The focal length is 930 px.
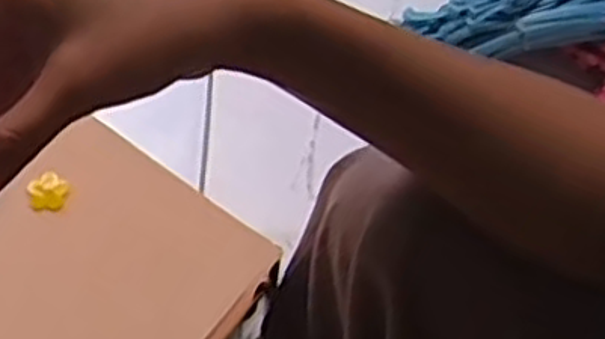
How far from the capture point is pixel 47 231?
0.540m

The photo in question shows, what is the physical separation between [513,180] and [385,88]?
0.066 metres

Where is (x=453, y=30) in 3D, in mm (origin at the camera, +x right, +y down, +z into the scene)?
(139, -129, 857)

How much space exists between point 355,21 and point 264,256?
23.4 centimetres

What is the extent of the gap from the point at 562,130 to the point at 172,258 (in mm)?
255

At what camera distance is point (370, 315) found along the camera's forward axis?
423mm

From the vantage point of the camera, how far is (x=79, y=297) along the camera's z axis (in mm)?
525

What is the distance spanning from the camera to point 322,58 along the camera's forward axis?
32.7 cm

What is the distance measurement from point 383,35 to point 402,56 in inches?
0.40

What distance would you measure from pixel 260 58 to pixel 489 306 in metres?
0.166

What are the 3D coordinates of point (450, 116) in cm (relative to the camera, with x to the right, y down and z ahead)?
(5.5, -2.0, 34.6)

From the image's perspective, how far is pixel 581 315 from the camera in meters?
0.412

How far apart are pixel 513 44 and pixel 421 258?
0.494 meters

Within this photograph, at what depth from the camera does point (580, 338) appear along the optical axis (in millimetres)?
416

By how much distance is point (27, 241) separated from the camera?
53.8 cm

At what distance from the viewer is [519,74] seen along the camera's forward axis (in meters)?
0.366

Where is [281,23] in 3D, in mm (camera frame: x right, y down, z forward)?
(-7, -50, 313)

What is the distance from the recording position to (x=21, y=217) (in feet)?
1.786
